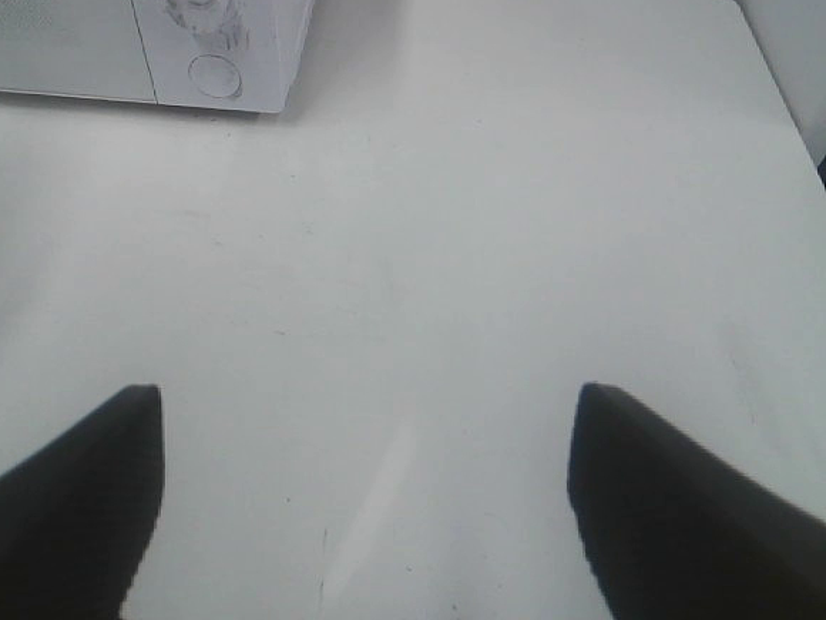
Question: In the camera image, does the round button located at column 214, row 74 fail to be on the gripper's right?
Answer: Yes.

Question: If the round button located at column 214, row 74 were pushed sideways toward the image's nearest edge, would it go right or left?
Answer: Left.

